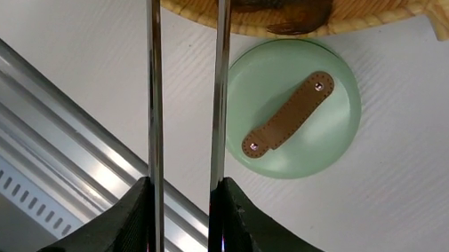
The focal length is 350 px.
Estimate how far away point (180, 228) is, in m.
0.332
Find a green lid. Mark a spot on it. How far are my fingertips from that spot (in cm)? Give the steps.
Where the fingertips would meet: pixel (185, 181), depth ≈ 14.9 cm
Green lid: pixel (268, 73), depth ≈ 24.7 cm
Ahead = object depth - fingertip depth = 24.7 - 14.9 = 9.8 cm
Right of the fingertips ≈ 5.7 cm
Down from the fingertips ≈ -6.4 cm
Distance = √(ahead² + right² + down²) = √(9.8² + 5.7² + (-6.4)²) = 13.0 cm
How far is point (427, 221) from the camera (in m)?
0.281
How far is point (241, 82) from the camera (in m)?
0.255
